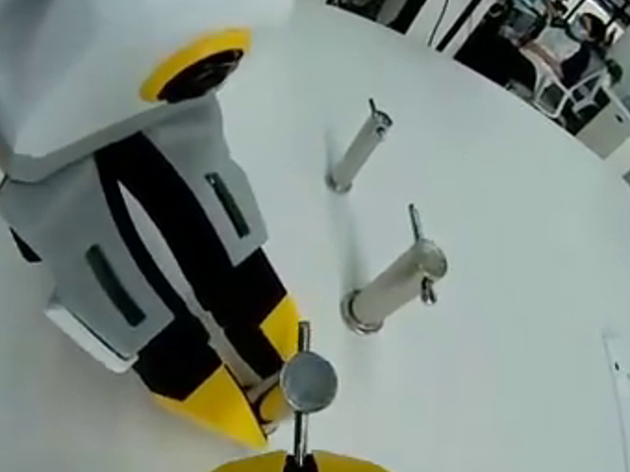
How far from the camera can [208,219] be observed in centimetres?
13.2

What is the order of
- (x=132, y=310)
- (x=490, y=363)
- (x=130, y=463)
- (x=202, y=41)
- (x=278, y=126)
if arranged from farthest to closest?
(x=278, y=126)
(x=490, y=363)
(x=130, y=463)
(x=132, y=310)
(x=202, y=41)

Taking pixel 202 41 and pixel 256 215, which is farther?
pixel 256 215

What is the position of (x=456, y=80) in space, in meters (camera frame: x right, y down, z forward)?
(0.199, -0.219, 0.492)

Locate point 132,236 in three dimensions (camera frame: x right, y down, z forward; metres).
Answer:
(-0.054, -0.001, 0.108)

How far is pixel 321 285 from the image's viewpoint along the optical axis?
0.702ft

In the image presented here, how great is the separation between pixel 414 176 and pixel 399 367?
162 mm

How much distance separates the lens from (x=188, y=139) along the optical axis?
4.96 inches

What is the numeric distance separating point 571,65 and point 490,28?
0.617 m

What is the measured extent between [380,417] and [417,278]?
3.03 inches

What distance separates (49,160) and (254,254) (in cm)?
8.2

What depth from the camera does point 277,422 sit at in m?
0.142

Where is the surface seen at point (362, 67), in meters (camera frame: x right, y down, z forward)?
(0.052, -0.178, 0.385)

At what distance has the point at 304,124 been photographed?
288 millimetres

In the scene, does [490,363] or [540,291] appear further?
[540,291]

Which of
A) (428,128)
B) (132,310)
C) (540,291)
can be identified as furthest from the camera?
(428,128)

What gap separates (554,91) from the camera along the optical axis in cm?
200.9

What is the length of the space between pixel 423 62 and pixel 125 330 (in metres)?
0.499

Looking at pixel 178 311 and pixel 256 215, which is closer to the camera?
pixel 178 311

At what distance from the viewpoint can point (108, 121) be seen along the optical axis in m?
0.080

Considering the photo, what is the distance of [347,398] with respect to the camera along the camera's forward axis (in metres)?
0.183

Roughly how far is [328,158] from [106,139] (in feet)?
0.643

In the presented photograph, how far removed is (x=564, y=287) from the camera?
1.094 ft
